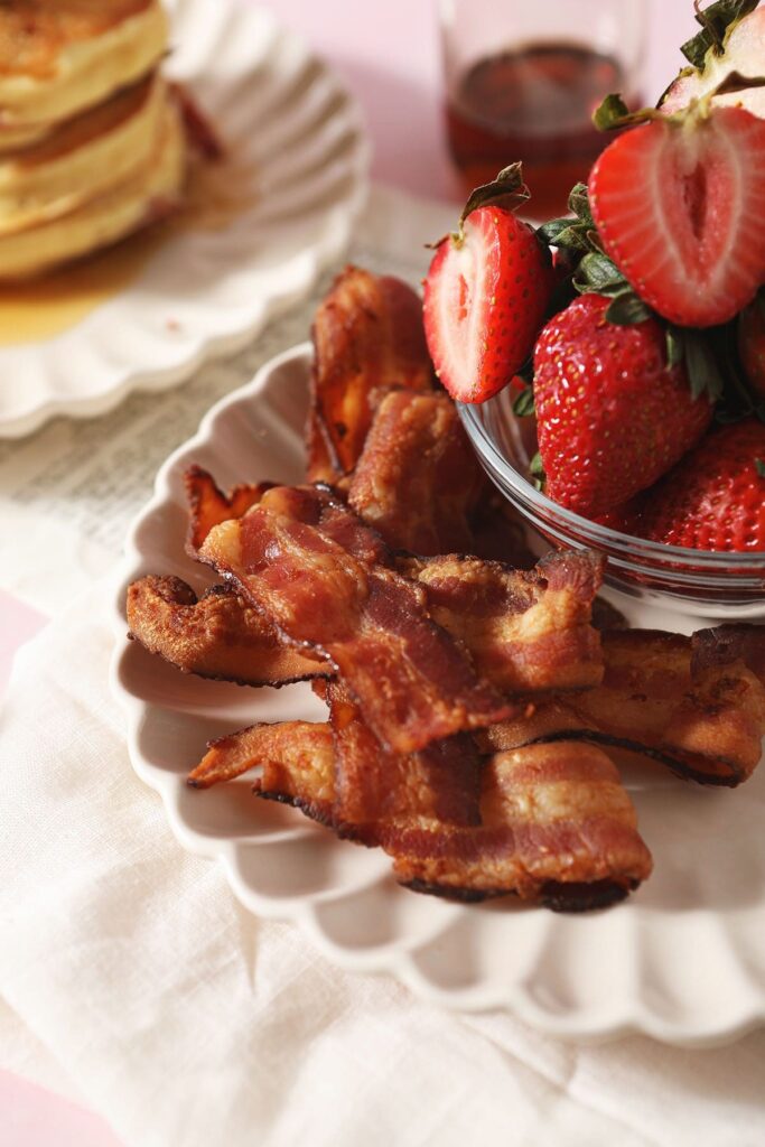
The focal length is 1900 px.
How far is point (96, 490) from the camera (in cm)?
47.3
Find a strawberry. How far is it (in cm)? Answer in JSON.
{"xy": [486, 292], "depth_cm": 36.9}
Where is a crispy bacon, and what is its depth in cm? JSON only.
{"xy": [513, 840], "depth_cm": 33.5}
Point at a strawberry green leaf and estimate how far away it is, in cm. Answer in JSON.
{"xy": [702, 366], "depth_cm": 35.8}
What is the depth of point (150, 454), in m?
0.48
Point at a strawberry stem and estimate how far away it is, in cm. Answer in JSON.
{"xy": [498, 192], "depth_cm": 37.5}
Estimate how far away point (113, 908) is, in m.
0.36
